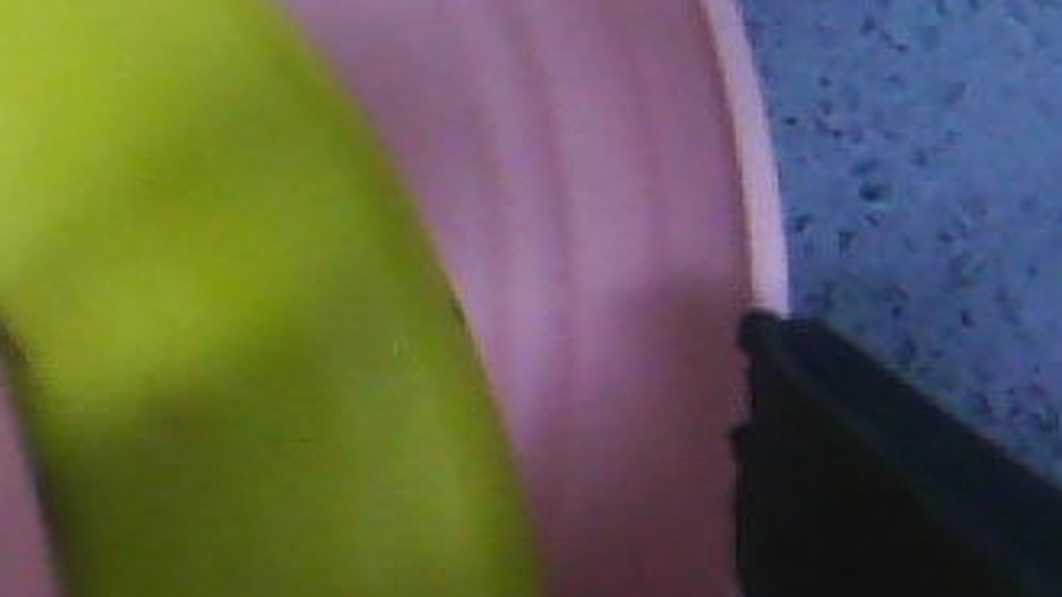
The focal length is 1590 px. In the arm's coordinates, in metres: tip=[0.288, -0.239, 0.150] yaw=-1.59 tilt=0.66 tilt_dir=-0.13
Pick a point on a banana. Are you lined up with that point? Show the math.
Banana: pixel (121, 166)
Spot straight below the gripper: (339, 517)
Offset right in the image ≈ -0.017 m
Offset up in the image ≈ 0.025 m
Image right, in the arm's axes = (cos(yaw), sin(yaw)) = (cos(-1.59), sin(-1.59)) = (-0.019, -1.000)
Image up, in the arm's axes = (-sin(yaw), cos(yaw)) = (1.000, -0.019)
Move = offset right × image right + offset up × image up = -0.017 × (-0.019, -1.000) + 0.025 × (1.000, -0.019) = (0.025, 0.017) m
Target = tip + move = (0.288, -0.239) + (0.025, 0.017) = (0.313, -0.222) m
Distance to move = √(0.025² + 0.017²) = 0.030 m
Lined up (within 0.02 m)? 0.030 ≥ 0.02, so no
